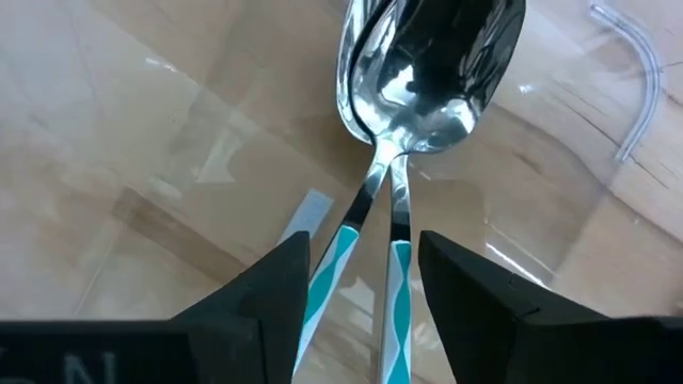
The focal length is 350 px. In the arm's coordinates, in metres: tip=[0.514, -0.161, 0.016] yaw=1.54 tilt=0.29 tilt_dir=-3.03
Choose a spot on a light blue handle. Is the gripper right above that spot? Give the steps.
Light blue handle: at (399, 314)
Where the gripper would land: (371, 241)
Offset right in the picture ≈ 0.007 m
Offset up in the picture ≈ -0.015 m
Picture right, in the arm's axes = (cos(yaw), sin(yaw)) = (cos(1.54), sin(1.54)) = (0.031, 1.000)
Picture up, in the arm's axes = (-sin(yaw), cos(yaw)) = (-1.000, 0.031)
Move = offset right * picture right + offset up * picture up = 0.007 * (0.031, 1.000) + (-0.015) * (-1.000, 0.031) = (0.015, 0.007) m
New position = tip + move = (0.514, -0.161) + (0.015, 0.007) = (0.529, -0.154) m
Length of the move = sqrt(0.015^2 + 0.007^2) = 0.017 m
Lined up (within 0.02 m)? 0.017 < 0.02, so yes
